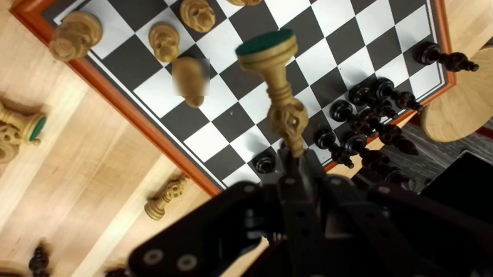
[INFO] depth order the dark square near (131, 62) vs the chess board near (360, 35) - farther: the chess board
[INFO] estimated width of the dark square near (131, 62): 0.041 meters
